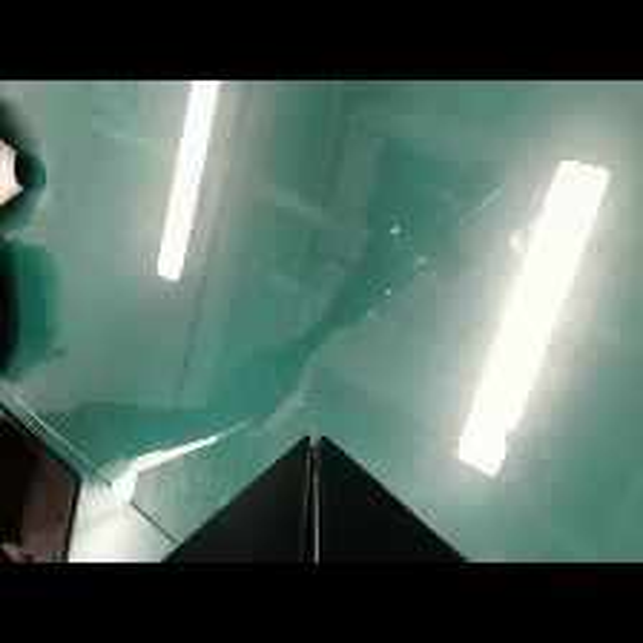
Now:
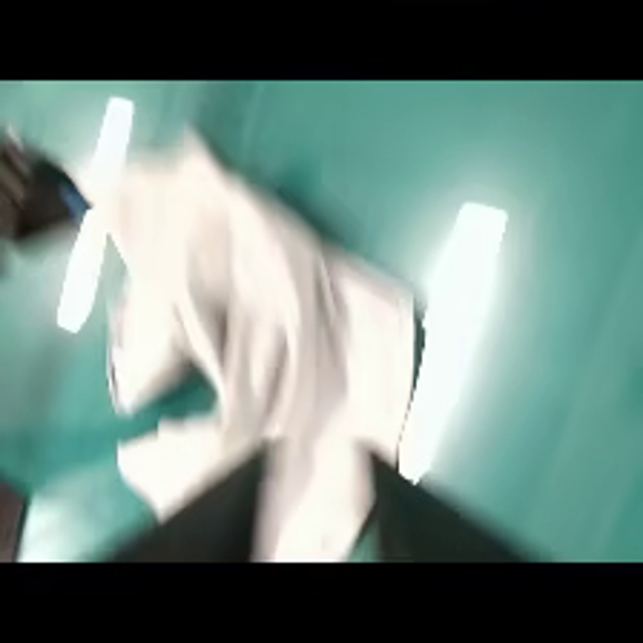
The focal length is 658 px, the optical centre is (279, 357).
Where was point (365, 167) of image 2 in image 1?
[413, 133]
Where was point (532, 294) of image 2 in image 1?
[605, 286]
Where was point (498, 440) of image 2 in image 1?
[556, 456]
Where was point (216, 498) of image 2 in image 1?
on the gripper
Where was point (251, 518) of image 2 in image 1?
on the gripper
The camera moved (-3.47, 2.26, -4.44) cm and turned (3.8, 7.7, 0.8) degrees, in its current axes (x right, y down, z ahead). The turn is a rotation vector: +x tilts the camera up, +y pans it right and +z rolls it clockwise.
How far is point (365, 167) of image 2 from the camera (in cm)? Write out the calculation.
Same point in image 1: (413, 133)
Lens distortion: small
Corrected for the turn = (413, 133) rotated by (-3.8, -7.7, -0.8) degrees = (318, 183)
Shift in x = 318 - 365 = -47 px
Pixels from centre = 318 - 279 = 39 px
Depth = (focal length * move right - pixels from centre * move ahead) / shift = (658 * (-3.47) - 39 * (-4.44)) / (-47) = (-2283.26 - (-173.16)) / (-47) = -2110.1 / (-47) = 44.9 cm
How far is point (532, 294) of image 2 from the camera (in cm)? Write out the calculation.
Same point in image 1: (605, 286)
Lens distortion: small
Corrected for the turn = (605, 286) rotated by (-3.8, -7.7, -0.8) degrees = (499, 329)
Shift in y = 329 - 294 = 35 px
Pixels from centre = 329 - 357 = -28 px
Depth = (focal length * move down - pixels from centre * move ahead) / shift = (658 * 2.26 - (-28) * (-4.44)) / 35 = (1487.08 - 124.32) / 35 = 1362.76 / 35 = 38.9 cm
